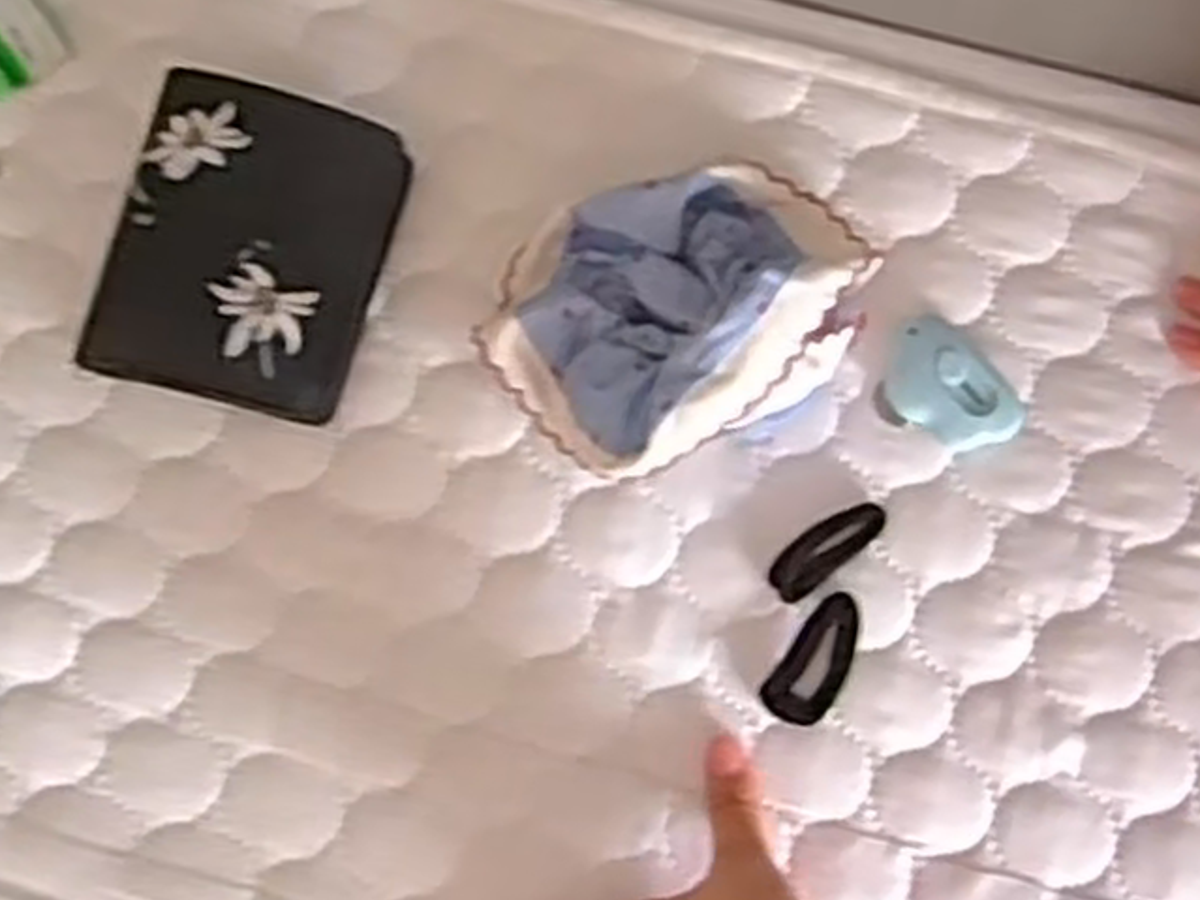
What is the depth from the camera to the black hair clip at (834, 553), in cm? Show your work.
Edge pixels: (774, 591), (878, 504)
Physical span across the line of sight ~ 4.9 cm
Span in pixels = sqrt((878 - 774)**2 + (591 - 504)**2) = 136 px
Focal length ~ 1470 px
Depth = focal length * physical span / span in pixels = 1470 * 4.9 / 136 = 53.0 cm
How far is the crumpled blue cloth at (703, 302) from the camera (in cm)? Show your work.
Edge pixels: (502, 385), (848, 222)
Physical span across the line of sight ~ 13.5 cm
Span in pixels = sqrt((848 - 502)**2 + (385 - 222)**2) = 382 px
Depth = focal length * physical span / span in pixels = 1470 * 13.5 / 382 = 52.0 cm
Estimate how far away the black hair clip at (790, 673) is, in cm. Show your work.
Edge pixels: (857, 603), (777, 720)
Physical span across the line of sight ~ 5.0 cm
Span in pixels = sqrt((857 - 777)**2 + (720 - 603)**2) = 142 px
Depth = focal length * physical span / span in pixels = 1470 * 5.0 / 142 = 51.8 cm
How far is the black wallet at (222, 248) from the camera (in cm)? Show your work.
Edge pixels: (299, 96), (201, 397)
Physical span across the line of sight ~ 11.5 cm
Span in pixels = sqrt((299 - 201)**2 + (397 - 96)**2) = 317 px
Depth = focal length * physical span / span in pixels = 1470 * 11.5 / 317 = 53.3 cm
